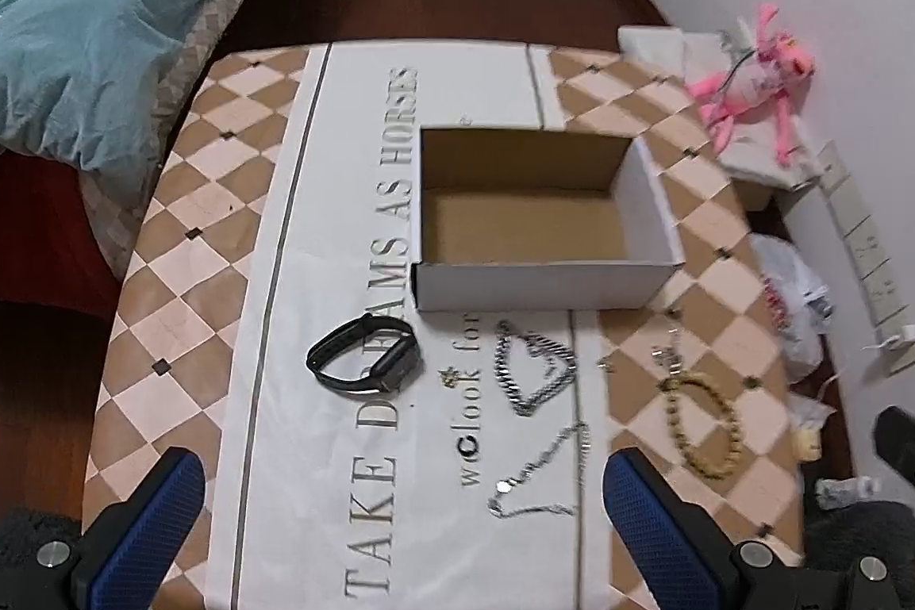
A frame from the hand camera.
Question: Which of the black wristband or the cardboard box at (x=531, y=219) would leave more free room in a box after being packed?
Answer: the black wristband

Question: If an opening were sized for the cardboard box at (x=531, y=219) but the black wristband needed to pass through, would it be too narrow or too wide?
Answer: too wide

